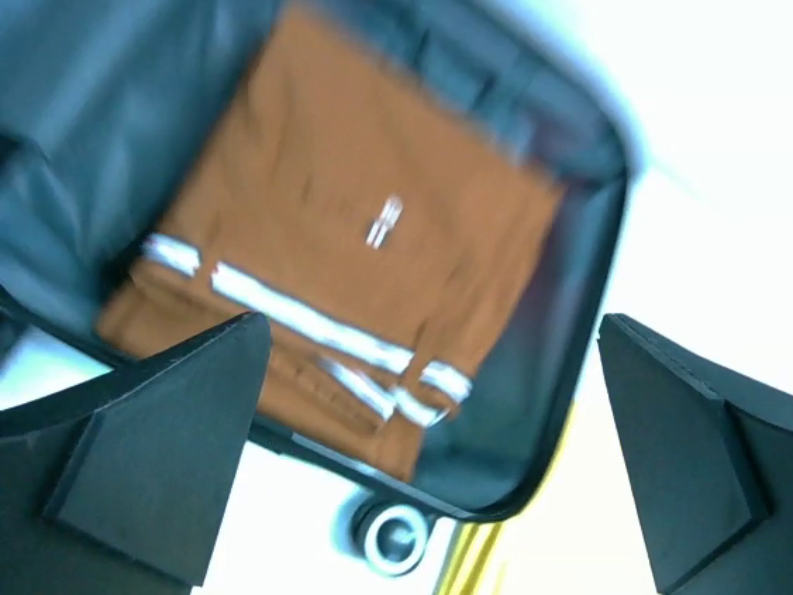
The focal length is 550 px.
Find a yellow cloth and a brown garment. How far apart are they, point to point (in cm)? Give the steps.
Yellow cloth: pixel (573, 542), depth ≈ 52.6 cm
Brown garment: pixel (327, 136), depth ≈ 40.4 cm
Offset across the image ≈ 41.7 cm
Depth offset = 52.6 - 40.4 = 12.2 cm
Distance = √(offset across the image² + depth offset²) = √(41.7² + 12.2²) = 43.4 cm
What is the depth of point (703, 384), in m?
0.092
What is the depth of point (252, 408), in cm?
14.0
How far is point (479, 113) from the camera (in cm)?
55.1
